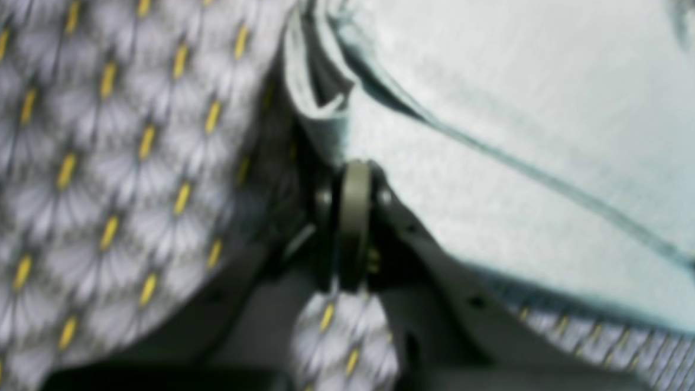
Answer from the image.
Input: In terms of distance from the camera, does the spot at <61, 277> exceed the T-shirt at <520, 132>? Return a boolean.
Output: false
